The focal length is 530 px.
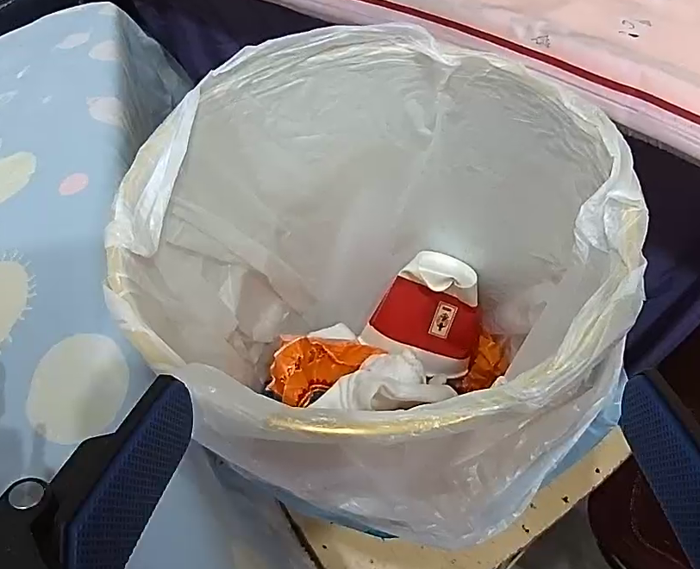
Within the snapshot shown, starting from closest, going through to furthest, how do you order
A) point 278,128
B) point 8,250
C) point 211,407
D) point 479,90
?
1. point 211,407
2. point 8,250
3. point 479,90
4. point 278,128

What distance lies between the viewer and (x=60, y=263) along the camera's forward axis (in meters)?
0.239

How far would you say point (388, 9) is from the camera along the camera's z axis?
329mm

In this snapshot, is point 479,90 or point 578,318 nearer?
point 578,318

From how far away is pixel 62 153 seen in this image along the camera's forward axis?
0.297 m

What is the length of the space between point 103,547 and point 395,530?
0.490 feet

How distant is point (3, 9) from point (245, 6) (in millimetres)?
420

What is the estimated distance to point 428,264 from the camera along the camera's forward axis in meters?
0.391

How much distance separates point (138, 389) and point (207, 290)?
0.121 m

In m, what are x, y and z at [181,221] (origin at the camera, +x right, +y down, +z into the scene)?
(-0.091, -0.032, 0.275)

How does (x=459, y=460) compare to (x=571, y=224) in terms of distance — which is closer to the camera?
(x=459, y=460)

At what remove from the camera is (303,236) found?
395 mm

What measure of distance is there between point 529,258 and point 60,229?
28.1cm

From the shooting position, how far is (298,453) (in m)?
0.171

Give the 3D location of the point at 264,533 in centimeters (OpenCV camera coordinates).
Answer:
(-4.3, 11.9, 23.4)

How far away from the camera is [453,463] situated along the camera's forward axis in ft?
0.588

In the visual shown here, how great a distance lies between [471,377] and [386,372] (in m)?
0.106

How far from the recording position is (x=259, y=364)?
14.47 inches

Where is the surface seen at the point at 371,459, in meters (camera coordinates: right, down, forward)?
(0.006, 0.058, 0.172)

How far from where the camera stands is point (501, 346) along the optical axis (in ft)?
1.312

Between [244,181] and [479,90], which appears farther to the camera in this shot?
[244,181]

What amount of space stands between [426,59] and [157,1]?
706mm

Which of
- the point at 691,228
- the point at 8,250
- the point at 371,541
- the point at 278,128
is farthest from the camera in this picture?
the point at 691,228
